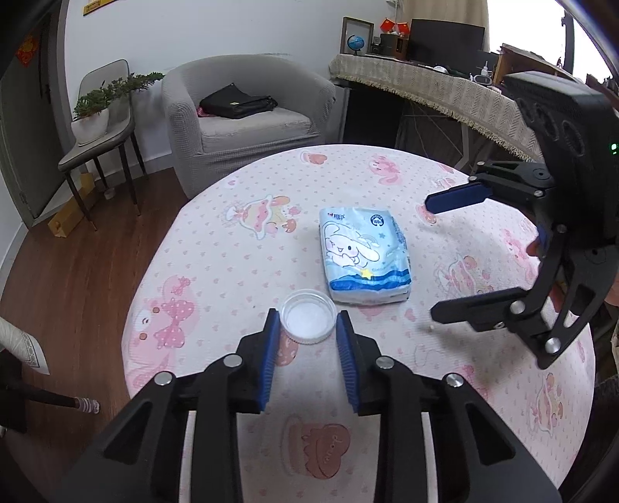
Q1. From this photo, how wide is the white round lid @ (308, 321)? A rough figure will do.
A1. 32 mm

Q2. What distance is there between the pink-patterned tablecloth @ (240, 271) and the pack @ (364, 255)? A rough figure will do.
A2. 81 mm

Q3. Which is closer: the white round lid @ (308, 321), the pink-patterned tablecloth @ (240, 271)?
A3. the white round lid

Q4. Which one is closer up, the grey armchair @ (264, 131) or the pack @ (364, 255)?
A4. the pack

